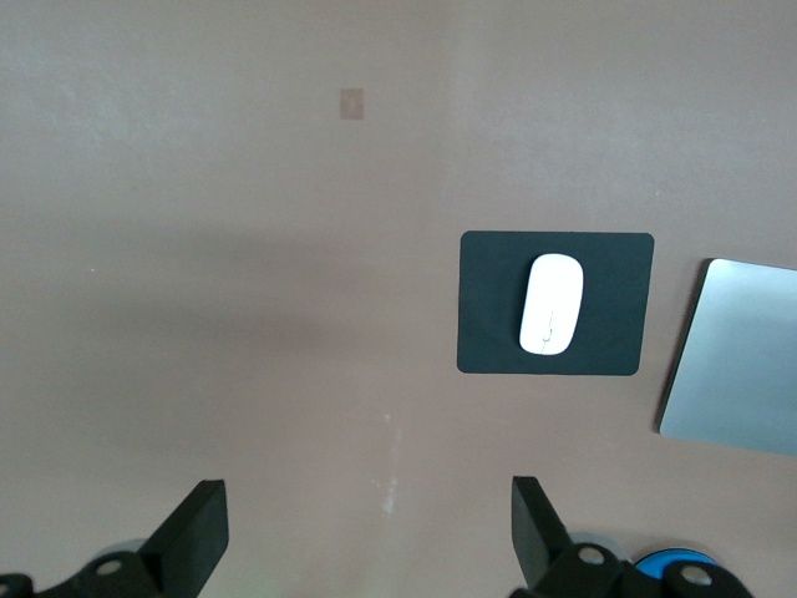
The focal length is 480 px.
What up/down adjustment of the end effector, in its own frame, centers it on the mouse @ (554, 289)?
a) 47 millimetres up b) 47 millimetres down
a) 47 millimetres up
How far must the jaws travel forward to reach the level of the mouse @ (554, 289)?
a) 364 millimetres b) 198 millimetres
a) 364 millimetres
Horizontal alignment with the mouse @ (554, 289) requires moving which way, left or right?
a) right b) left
a) right
